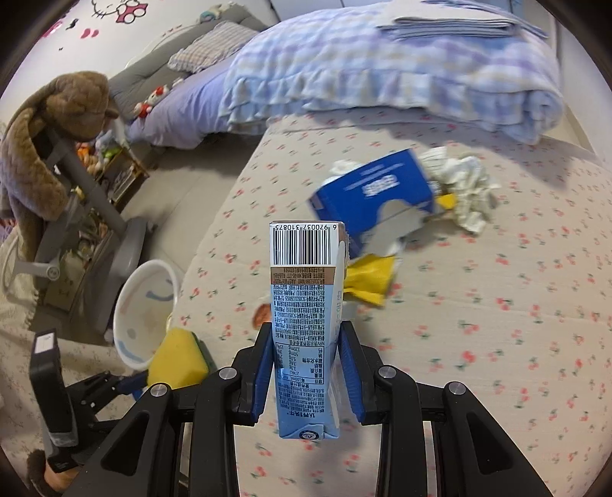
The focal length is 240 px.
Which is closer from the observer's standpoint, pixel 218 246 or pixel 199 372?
pixel 199 372

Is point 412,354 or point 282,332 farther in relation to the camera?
point 412,354

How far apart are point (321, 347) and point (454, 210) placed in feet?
0.62

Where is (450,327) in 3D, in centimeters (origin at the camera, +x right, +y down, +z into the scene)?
(12.1, 4.9, 17.2)

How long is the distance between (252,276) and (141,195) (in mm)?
1495

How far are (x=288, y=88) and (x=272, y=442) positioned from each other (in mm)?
508

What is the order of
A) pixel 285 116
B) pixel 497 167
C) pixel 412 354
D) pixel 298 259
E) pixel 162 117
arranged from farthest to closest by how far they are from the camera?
pixel 162 117, pixel 285 116, pixel 497 167, pixel 412 354, pixel 298 259

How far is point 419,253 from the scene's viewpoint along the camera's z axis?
0.21 metres

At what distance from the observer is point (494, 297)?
16.5cm

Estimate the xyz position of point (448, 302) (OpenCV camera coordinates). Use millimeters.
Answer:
(123, 30, 181)

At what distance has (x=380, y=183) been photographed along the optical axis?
0.18 metres

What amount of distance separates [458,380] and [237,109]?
1.964 ft

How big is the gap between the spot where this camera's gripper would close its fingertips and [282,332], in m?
0.03

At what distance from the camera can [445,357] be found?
0.534 feet

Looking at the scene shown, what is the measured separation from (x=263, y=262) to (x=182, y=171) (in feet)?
3.90

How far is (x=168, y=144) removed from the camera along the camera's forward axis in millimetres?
985

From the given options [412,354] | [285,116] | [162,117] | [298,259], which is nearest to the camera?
[298,259]

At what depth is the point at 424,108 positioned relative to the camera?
232 mm

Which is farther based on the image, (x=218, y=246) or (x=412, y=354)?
(x=218, y=246)

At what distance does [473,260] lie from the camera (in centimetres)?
18.6

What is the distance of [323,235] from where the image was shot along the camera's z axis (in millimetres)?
98

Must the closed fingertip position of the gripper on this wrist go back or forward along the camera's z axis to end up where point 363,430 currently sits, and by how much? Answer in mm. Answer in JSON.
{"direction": "forward", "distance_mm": 29}

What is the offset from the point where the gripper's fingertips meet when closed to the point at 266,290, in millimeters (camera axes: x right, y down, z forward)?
(-44, -14, 113)

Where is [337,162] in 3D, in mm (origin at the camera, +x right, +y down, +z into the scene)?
(37, -131, 268)

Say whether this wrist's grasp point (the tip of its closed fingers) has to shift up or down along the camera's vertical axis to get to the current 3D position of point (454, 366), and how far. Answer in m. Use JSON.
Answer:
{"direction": "down", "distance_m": 0.044}

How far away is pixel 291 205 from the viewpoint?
28.2cm

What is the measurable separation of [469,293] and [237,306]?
233mm
